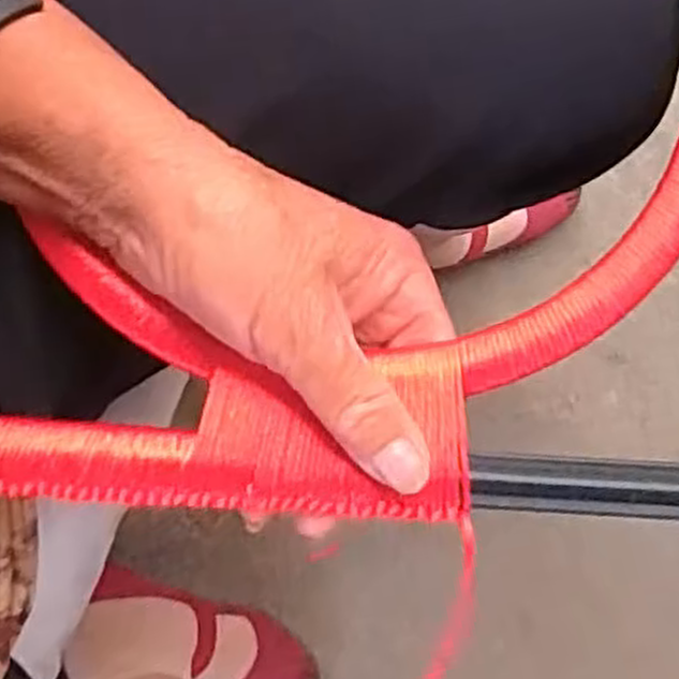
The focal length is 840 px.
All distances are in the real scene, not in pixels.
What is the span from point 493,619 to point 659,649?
157mm

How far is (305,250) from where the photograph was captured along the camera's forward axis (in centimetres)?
24.7

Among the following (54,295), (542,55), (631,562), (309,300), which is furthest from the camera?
(631,562)

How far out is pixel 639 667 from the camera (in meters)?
0.845

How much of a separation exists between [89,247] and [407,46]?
0.431 feet

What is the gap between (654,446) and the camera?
2.645ft

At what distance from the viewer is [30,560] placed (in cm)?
34.7

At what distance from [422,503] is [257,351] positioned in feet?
0.226

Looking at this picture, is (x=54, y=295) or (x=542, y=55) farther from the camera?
(x=54, y=295)

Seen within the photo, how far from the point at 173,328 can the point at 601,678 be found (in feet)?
2.350

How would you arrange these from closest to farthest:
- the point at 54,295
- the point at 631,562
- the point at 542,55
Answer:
the point at 542,55, the point at 54,295, the point at 631,562

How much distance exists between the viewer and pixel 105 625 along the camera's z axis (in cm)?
66.8

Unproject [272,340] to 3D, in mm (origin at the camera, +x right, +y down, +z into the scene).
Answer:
(-19, -1, 247)

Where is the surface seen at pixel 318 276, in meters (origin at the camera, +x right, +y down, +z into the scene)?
(-0.006, -0.020, 0.250)

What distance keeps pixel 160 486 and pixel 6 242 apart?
12.0 cm

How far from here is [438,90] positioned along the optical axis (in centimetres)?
29.8

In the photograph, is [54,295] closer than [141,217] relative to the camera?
No

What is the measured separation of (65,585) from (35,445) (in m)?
0.204

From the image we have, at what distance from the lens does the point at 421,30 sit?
0.966 ft

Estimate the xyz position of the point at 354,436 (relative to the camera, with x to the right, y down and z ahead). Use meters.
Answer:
(0.005, 0.026, 0.253)

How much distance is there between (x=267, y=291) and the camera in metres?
0.243

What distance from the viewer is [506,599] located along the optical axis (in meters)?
0.870

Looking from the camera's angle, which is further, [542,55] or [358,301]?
[542,55]
